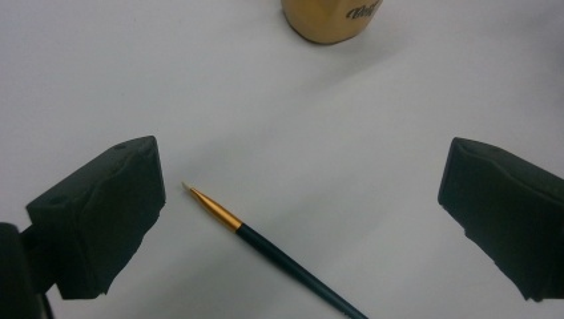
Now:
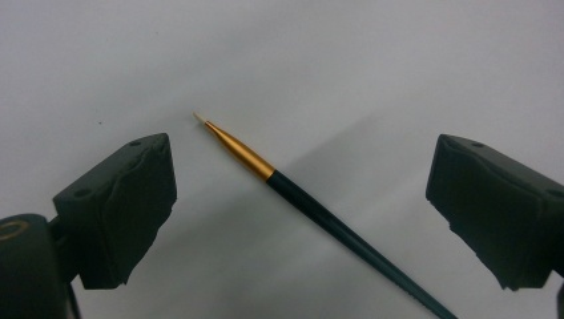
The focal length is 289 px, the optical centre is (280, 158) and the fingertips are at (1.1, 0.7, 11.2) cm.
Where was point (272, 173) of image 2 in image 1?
[240, 225]
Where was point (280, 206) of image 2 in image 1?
[249, 253]
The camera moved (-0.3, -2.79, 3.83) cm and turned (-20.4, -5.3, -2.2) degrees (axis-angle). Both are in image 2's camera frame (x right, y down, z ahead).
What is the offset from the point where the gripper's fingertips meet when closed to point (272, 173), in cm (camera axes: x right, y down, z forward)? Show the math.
Same point in image 1: (240, 225)
Lens distortion: small
Without the rotation = (240, 225) rotated by (20.4, 5.3, 2.2) degrees = (267, 120)
Parallax in y = 120 - 173 = -53 px
Pixels from centre = 120 - 158 = -38 px
Depth = (focal length * move down - pixels from centre * move ahead) / parallax = (289 * (-2.79) - (-38) * 3.83) / (-53) = (-806.31 - (-145.54)) / (-53) = -660.77 / (-53) = 12.5 cm
Right of the camera = (x - centre x) * depth / focal length = (272 - 280) * 12.5 / 289 = -0.3 cm
Down from the camera = (y - centre y) * depth / focal length = (173 - 158) * 12.5 / 289 = 0.6 cm
From the fingertips = (right, down, depth) - fingertips = (-0.3, 0.6, 12.5) - (1.1, 0.7, 11.2) = (-1.4, -0.1, 1.3) cm
Between the fingers? maybe
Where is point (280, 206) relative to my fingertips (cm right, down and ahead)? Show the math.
Same point in image 1: (249, 253)
Lens distortion: small
Without the rotation = (249, 253) rotated by (20.4, 5.3, 2.2) degrees = (275, 146)
Parallax in y = 146 - 206 = -60 px
Pixels from centre = 146 - 158 = -12 px
Depth = (focal length * move down - pixels from centre * move ahead) / parallax = (289 * (-2.79) - (-12) * 3.83) / (-60) = (-806.31 - (-45.96)) / (-60) = -760.35 / (-60) = 12.7 cm
Right of the camera = (x - centre x) * depth / focal length = (280 - 280) * 12.7 / 289 = 0.0 cm
Down from the camera = (y - centre y) * depth / focal length = (206 - 158) * 12.7 / 289 = 2.1 cm
From the fingertips = (right, down, depth) - fingertips = (0.0, 2.1, 12.7) - (1.1, 0.7, 11.2) = (-1.1, 1.4, 1.5) cm
Between the fingers? no
